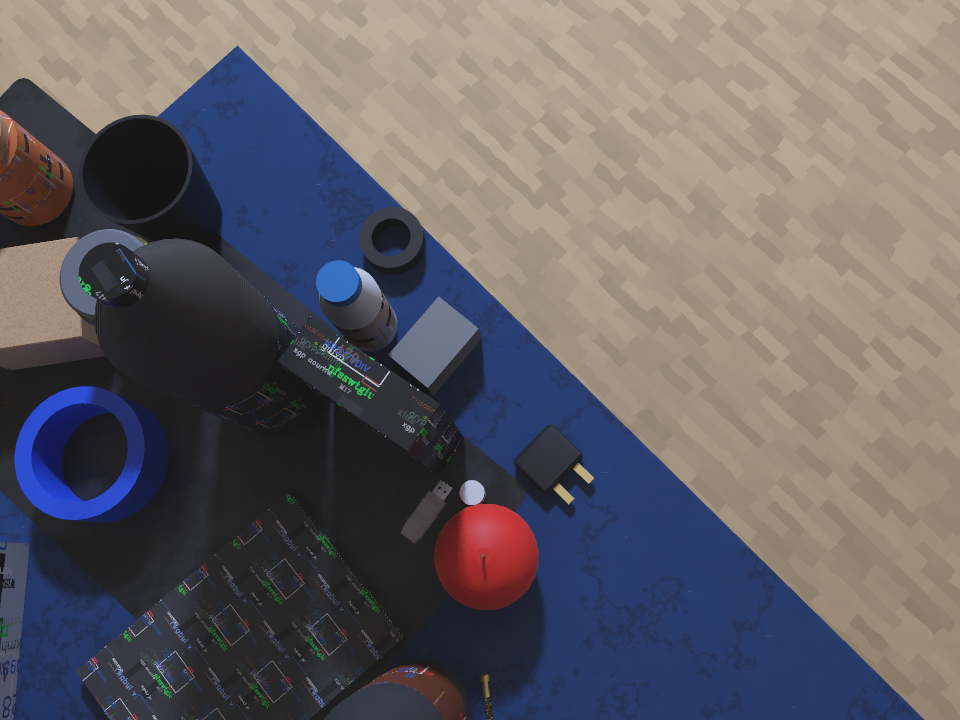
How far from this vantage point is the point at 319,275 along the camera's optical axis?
67.2cm

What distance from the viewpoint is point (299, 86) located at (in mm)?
1700

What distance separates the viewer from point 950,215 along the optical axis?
1.57m

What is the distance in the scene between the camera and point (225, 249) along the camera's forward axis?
2.681 ft

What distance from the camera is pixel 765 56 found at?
1.65 metres

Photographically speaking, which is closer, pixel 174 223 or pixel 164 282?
pixel 164 282

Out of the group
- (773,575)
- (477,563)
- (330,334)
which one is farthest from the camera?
(773,575)

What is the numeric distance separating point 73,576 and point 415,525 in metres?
0.28

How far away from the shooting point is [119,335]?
525 millimetres

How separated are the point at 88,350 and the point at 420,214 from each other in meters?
0.91

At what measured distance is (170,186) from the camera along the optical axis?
32.41 inches

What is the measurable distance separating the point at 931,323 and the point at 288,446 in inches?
45.66

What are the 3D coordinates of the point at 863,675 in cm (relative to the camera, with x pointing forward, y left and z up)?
(71.2, -28.2, -23.2)

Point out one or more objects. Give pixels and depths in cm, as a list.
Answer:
- block (435, 345): 75.1 cm

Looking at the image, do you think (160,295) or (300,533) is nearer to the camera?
(160,295)

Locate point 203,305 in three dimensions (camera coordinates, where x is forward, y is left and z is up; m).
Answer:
(0.535, 0.153, 0.030)

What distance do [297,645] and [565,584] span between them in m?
0.21

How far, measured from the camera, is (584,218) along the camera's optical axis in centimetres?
161.2
